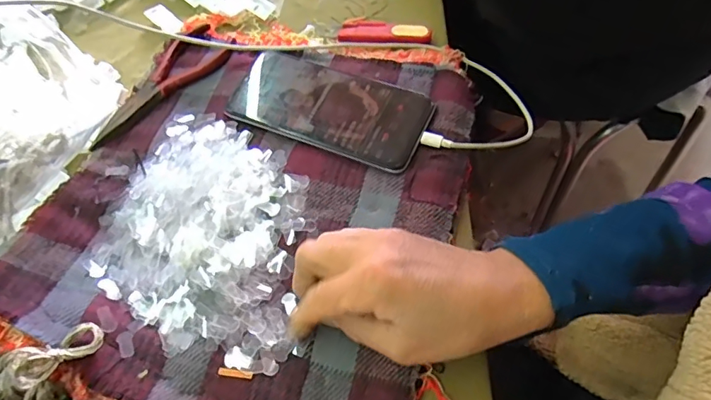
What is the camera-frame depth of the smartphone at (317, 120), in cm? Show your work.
Opposite edges: (243, 80), (419, 141)
Actual span parallel to the image plane ≈ 15.1 cm
Apparent span = sqrt((419 - 243)^2 + (141 - 80)^2) = 186 px
Focal length ≈ 500 px
Distance = focal length * actual span / apparent span = 500 * 15.1 / 186 = 40.6 cm
